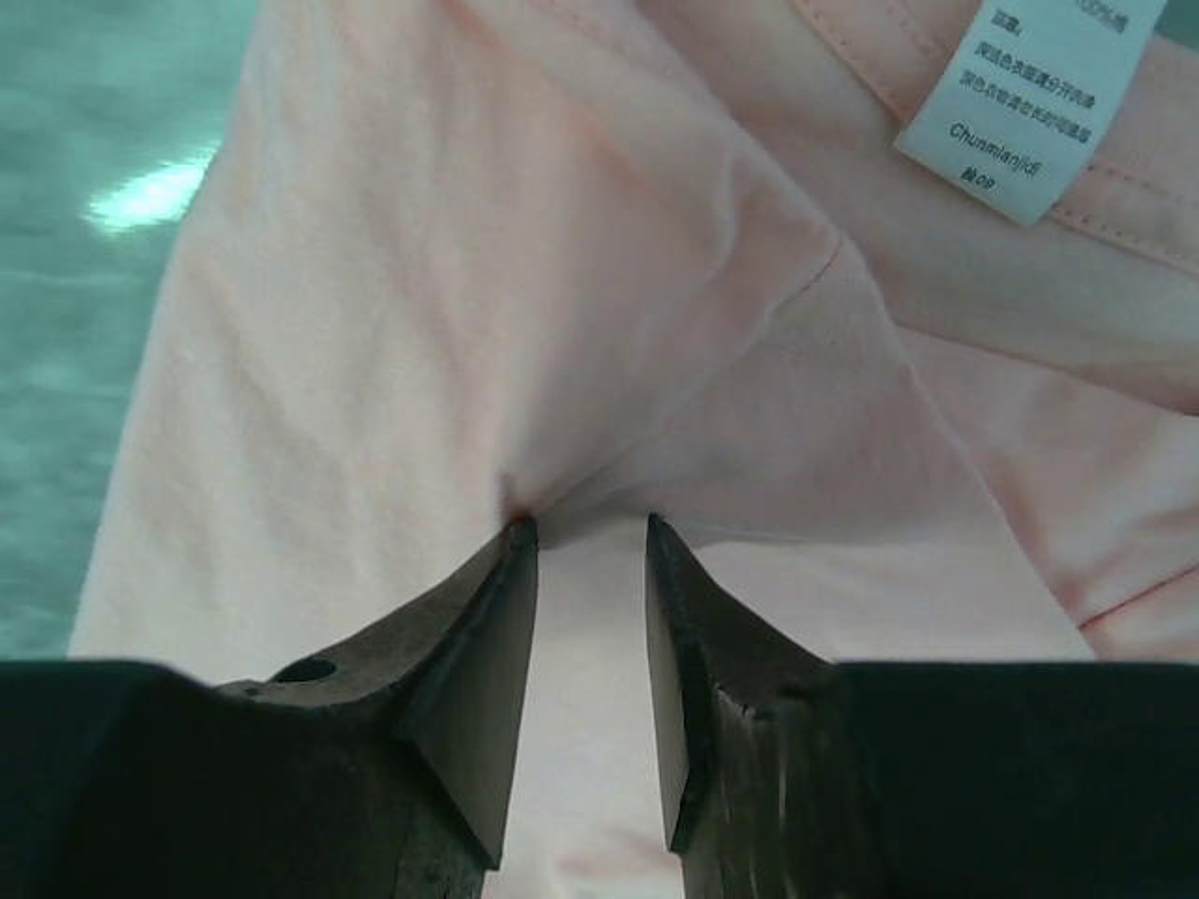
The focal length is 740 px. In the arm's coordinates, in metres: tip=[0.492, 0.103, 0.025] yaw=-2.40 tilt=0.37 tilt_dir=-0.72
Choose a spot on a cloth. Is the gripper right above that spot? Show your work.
Cloth: pixel (591, 529)
Where the gripper would land: (589, 529)
Offset right in the image ≈ 0.000 m
Offset up in the image ≈ 0.000 m
Image right, in the arm's axes = (cos(yaw), sin(yaw)) = (cos(-2.40), sin(-2.40)) = (-0.737, -0.675)
Image up, in the arm's axes = (-sin(yaw), cos(yaw)) = (0.675, -0.737)
Move = offset right × image right + offset up × image up = 0.000 × (-0.737, -0.675) + 0.000 × (0.675, -0.737) = (0.000, 0.000) m
Target = tip + move = (0.492, 0.103) + (0.000, 0.000) = (0.492, 0.103) m
Length of the move = √(0.000² + 0.000²) = 0.000 m
Lined up (within 0.02 m)? 0.000 < 0.02, so yes
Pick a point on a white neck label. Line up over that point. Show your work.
White neck label: pixel (1029, 94)
Where the gripper would land: (589, 529)
Offset right in the image ≈ 0.070 m
Offset up in the image ≈ 0.081 m
Image right, in the arm's axes = (cos(yaw), sin(yaw)) = (cos(-2.40), sin(-2.40)) = (-0.737, -0.675)
Image up, in the arm's axes = (-sin(yaw), cos(yaw)) = (0.675, -0.737)
Move = offset right × image right + offset up × image up = 0.070 × (-0.737, -0.675) + 0.081 × (0.675, -0.737) = (0.003, -0.107) m
Target = tip + move = (0.492, 0.103) + (0.003, -0.107) = (0.495, -0.004) m
Length of the move = √(0.003² + (-0.107)²) = 0.107 m
Lined up already (within 0.02 m)? 0.107 ≥ 0.02, so no
